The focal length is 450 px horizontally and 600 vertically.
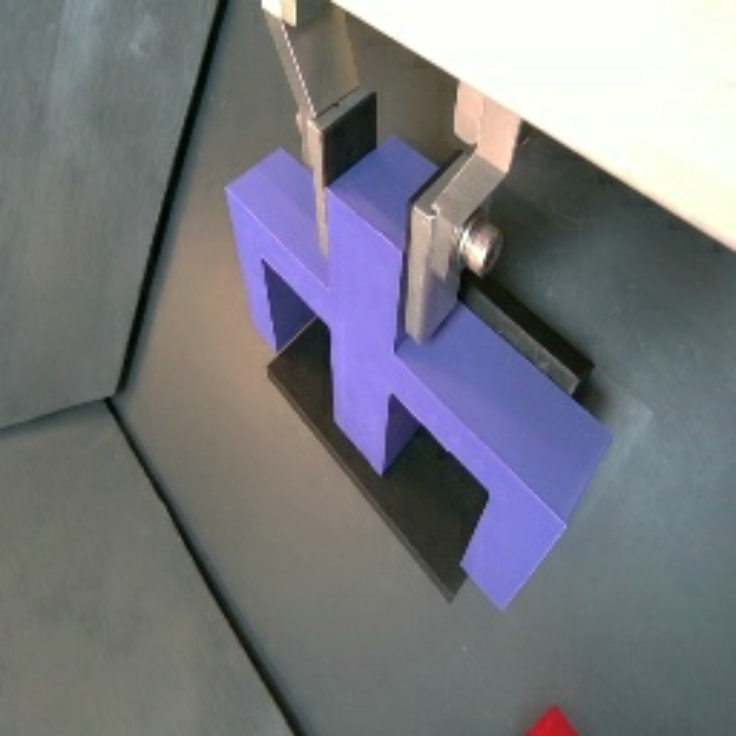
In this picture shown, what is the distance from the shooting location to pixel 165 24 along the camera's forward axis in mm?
275

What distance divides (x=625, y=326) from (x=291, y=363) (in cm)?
14.8

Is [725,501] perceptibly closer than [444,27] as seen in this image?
No

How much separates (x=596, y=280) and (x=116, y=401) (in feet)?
1.18

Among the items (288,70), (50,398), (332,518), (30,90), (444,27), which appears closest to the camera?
(444,27)

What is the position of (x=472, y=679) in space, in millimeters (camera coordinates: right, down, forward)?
(54, 113, 214)

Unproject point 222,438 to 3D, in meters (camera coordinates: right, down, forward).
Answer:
(-0.093, 0.036, 0.303)

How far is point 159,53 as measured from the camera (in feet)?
0.92

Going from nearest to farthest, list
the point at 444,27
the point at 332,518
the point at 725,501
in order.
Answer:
the point at 444,27 → the point at 725,501 → the point at 332,518

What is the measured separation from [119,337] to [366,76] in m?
0.24

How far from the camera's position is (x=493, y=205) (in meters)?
0.20

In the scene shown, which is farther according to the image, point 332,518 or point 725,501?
point 332,518

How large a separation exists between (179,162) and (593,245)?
0.27 metres

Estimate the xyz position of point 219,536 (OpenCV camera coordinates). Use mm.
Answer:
(-97, 88, 310)

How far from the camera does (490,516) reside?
14.8 cm

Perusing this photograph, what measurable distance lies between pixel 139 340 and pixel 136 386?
0.03m

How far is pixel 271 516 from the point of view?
28.2cm

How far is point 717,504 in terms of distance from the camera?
16.0 centimetres

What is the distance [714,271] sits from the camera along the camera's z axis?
157 millimetres

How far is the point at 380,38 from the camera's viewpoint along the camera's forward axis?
0.731 feet

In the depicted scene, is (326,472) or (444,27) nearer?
(444,27)

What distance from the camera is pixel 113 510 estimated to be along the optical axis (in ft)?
1.10
